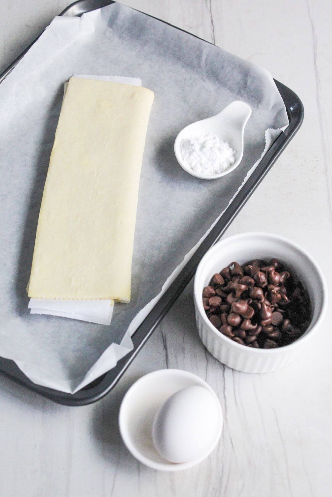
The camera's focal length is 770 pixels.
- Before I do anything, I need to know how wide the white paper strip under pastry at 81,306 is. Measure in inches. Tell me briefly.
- Best guess: 2.6 inches.
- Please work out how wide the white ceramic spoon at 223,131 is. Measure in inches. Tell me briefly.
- Just about 2.0 inches.
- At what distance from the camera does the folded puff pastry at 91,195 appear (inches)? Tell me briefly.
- Maybe 26.2 inches.
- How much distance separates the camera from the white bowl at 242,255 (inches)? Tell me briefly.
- 23.7 inches from the camera.
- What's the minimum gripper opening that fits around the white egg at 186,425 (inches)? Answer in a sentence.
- It's about 1.7 inches across.
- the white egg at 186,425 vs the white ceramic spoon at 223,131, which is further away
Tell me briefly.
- The white ceramic spoon.
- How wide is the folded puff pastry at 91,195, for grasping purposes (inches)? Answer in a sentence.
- My estimate is 3.1 inches.
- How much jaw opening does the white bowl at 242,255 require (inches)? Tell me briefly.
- Close to 4.0 inches.
